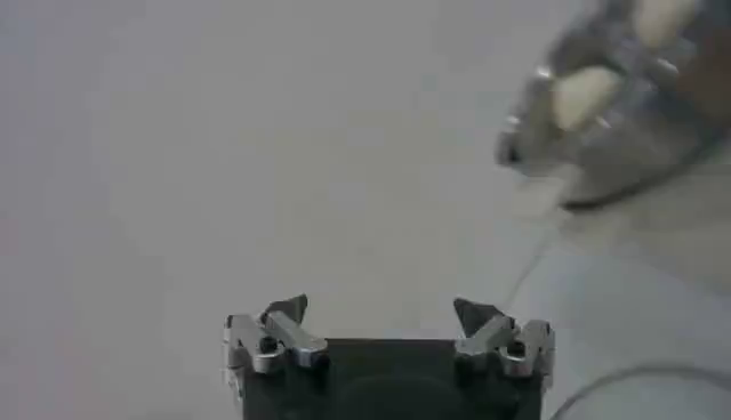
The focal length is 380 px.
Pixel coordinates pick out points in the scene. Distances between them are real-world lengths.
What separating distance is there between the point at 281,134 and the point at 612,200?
52.9 centimetres

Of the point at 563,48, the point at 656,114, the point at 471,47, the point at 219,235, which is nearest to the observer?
the point at 656,114

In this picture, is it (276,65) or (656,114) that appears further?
(276,65)

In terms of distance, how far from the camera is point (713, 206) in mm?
266

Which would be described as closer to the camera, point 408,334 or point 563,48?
point 563,48

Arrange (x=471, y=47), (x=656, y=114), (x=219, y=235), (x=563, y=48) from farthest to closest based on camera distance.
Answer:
(x=219, y=235), (x=471, y=47), (x=563, y=48), (x=656, y=114)

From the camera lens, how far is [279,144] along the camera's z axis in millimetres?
679

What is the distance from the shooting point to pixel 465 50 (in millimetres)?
643

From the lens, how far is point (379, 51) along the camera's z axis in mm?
652

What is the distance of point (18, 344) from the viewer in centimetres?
75.3

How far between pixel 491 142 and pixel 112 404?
2.908ft

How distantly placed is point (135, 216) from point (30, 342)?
34.8 centimetres

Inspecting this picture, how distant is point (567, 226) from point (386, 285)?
0.371 metres

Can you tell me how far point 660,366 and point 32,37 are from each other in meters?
1.024

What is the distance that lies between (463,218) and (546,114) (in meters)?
0.253

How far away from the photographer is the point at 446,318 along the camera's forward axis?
684mm

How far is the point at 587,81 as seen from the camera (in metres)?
0.402

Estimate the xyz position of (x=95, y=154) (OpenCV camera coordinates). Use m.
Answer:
(-0.499, -0.105, 0.698)

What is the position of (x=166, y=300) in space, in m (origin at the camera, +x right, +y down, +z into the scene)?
(-0.378, 0.174, 0.721)

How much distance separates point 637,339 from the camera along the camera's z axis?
390 mm

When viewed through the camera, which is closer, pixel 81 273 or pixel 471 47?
pixel 471 47

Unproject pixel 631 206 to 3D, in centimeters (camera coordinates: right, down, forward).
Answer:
(21.0, -0.4, 29.3)

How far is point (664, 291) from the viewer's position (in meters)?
0.393
